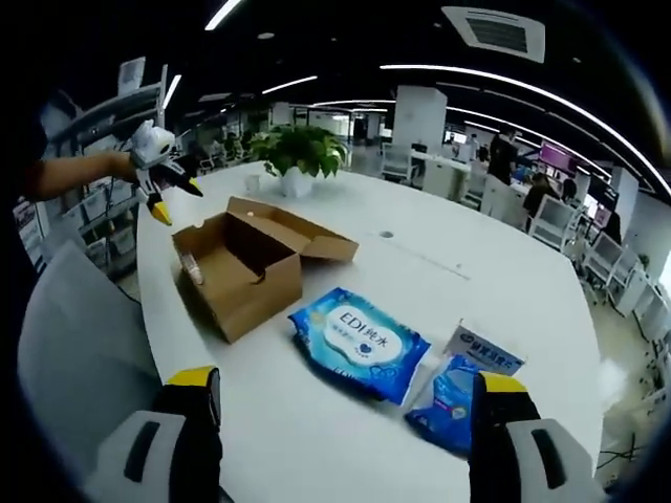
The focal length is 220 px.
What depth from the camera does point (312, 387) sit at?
24.9 centimetres

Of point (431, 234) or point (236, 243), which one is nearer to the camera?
point (236, 243)

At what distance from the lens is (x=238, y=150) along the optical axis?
465.0 cm

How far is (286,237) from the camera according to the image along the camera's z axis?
45.4 centimetres

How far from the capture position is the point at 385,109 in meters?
4.791

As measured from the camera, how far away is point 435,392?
19.7 cm

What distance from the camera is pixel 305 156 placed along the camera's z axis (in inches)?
27.80

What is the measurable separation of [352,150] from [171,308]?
5.996m

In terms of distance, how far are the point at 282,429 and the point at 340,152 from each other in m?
0.873

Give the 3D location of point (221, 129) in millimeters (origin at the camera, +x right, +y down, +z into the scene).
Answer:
(-3361, -3812, 4458)

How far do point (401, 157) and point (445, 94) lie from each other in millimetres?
3833

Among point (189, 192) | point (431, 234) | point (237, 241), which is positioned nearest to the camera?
point (189, 192)

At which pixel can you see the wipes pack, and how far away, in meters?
(356, 341), 0.272 meters

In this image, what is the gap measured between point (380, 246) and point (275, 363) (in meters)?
0.374

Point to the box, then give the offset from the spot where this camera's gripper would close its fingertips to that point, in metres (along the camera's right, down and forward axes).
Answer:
(246, 262), offset (-0.226, -0.070, 0.323)

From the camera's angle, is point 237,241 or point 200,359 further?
point 237,241

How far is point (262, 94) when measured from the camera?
14.859ft

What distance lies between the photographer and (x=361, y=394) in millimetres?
244

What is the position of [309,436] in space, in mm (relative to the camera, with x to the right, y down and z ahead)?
(-40, 187, 195)

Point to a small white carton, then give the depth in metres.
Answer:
(484, 351), 0.243 metres

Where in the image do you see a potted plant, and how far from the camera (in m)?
[299,152], 0.694 m
